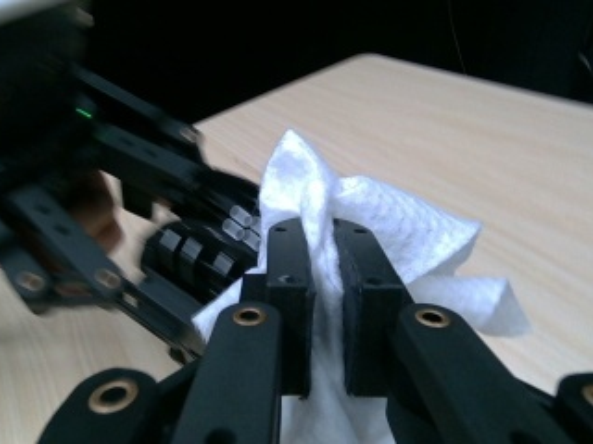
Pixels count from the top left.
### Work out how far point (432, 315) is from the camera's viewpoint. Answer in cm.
~6.9 centimeters

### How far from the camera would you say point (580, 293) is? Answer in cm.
~25.9 centimeters

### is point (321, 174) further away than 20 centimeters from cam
no

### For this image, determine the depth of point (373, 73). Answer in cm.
~56.9 centimeters

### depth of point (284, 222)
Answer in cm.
~10.0 centimeters

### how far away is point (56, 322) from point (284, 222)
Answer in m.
~0.264 meters

